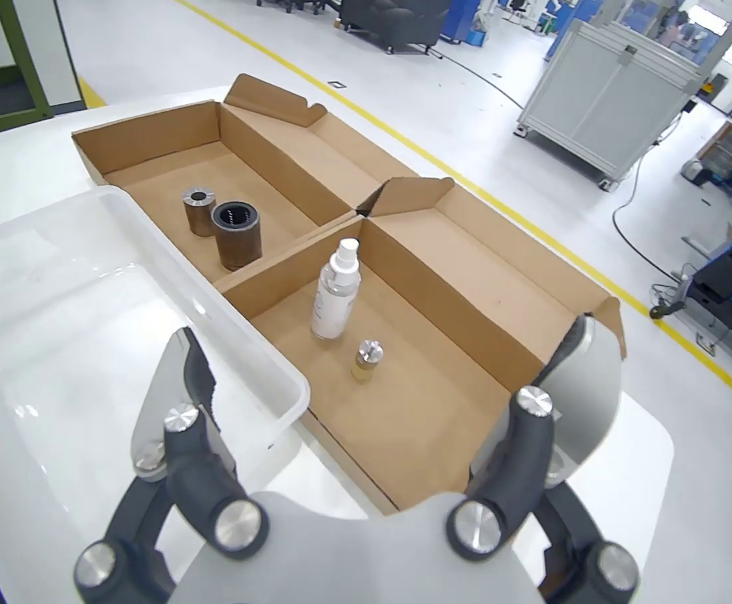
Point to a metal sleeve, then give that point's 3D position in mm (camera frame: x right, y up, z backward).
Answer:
(199, 211), at (-203, 109, -391)

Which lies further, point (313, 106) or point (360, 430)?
point (313, 106)

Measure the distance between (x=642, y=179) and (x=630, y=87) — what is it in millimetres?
1091

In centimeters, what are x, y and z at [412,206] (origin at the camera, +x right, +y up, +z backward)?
(6.9, 14.4, -48.6)

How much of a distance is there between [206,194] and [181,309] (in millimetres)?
147

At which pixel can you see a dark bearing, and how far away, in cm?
(236, 234), 35.4 cm

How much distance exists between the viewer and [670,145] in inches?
131.18

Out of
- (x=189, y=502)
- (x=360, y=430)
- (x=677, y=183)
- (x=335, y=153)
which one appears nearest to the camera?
(x=189, y=502)

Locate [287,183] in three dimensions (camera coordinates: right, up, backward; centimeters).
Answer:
(-11.8, 17.4, -48.0)

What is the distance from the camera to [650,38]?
1.69 m

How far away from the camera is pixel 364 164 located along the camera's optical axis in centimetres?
61.5

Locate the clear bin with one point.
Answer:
[249, 340]

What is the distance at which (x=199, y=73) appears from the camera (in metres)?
1.85

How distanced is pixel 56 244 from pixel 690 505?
173.3cm

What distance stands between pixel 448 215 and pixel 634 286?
1.62 m

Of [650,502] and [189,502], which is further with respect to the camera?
[650,502]

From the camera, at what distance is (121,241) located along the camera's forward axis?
0.35 meters

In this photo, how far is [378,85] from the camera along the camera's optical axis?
7.576 ft

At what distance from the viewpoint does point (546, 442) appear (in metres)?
0.07

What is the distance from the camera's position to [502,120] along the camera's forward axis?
245.8 cm

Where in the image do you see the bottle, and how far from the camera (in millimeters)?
(335, 295), 311 millimeters
